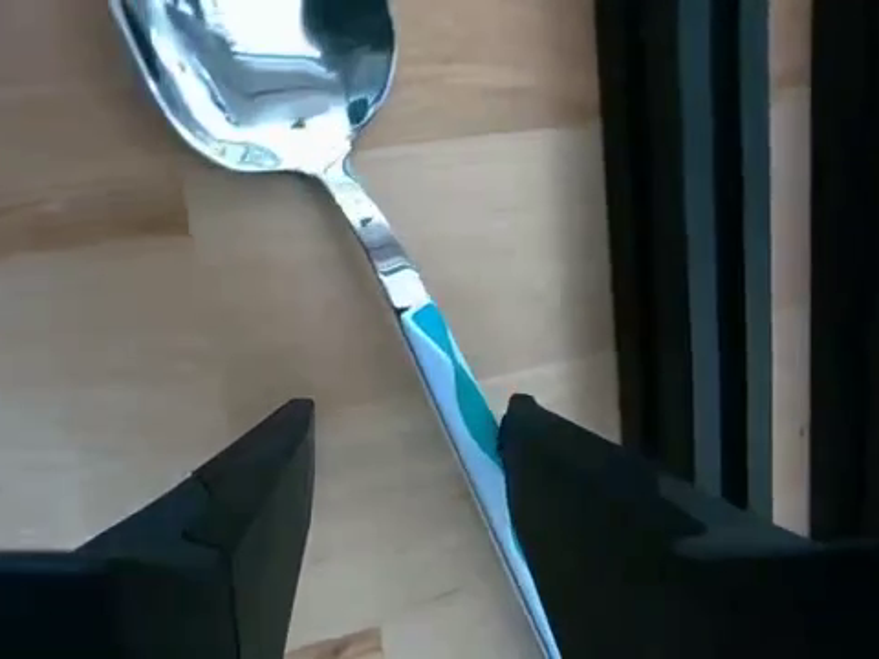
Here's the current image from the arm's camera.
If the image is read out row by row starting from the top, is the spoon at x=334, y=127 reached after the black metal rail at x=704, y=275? no
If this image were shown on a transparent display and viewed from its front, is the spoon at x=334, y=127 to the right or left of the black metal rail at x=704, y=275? left
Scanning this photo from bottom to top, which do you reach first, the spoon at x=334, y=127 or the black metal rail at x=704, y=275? the black metal rail
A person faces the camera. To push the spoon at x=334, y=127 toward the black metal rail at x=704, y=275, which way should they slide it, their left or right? left
